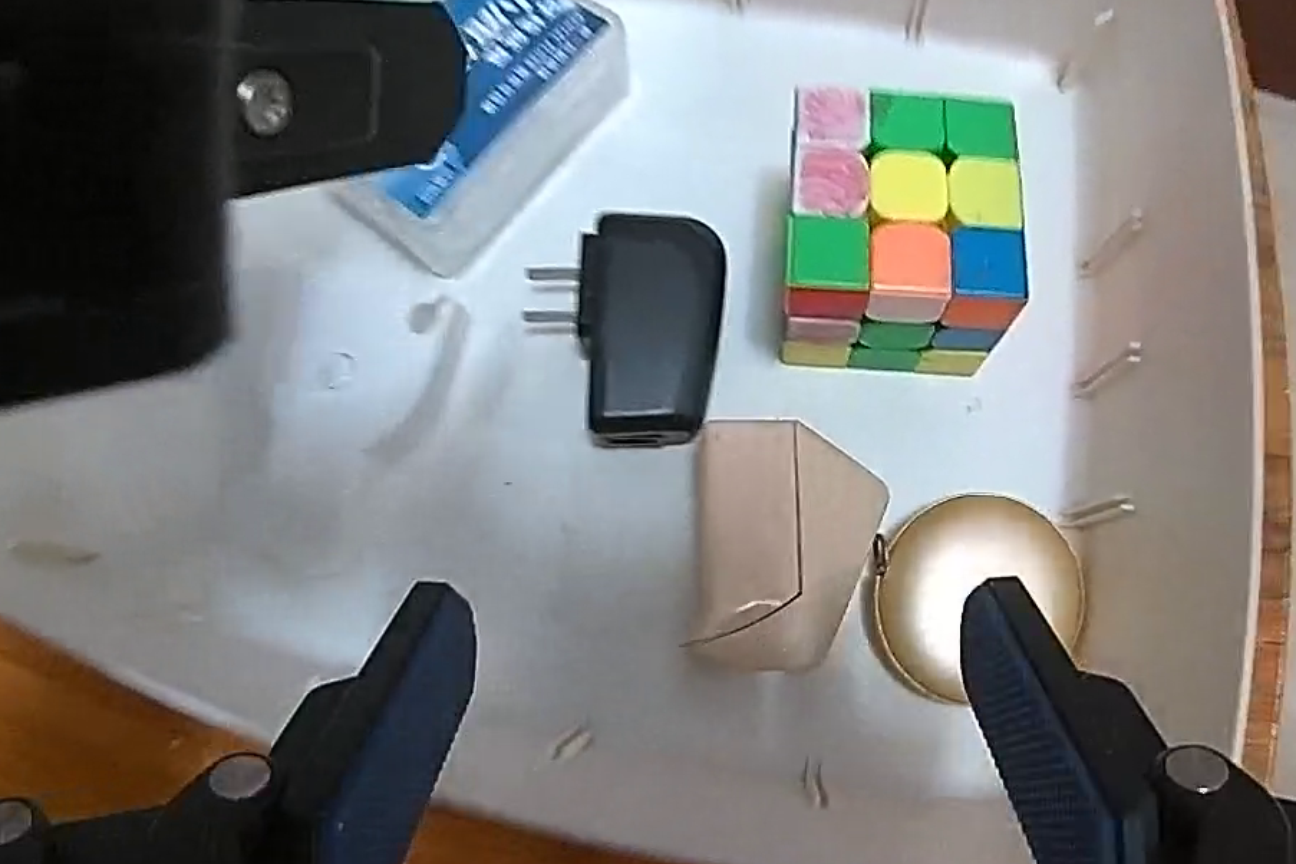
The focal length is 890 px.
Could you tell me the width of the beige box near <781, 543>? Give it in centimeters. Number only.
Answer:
4.0
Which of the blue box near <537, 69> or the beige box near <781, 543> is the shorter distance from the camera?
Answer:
beige box
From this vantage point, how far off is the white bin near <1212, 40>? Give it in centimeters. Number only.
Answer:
17.2
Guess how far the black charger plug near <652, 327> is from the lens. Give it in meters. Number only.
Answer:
0.213
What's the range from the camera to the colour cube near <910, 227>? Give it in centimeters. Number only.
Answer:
18.7
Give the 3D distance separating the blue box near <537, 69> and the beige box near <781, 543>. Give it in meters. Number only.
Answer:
0.139
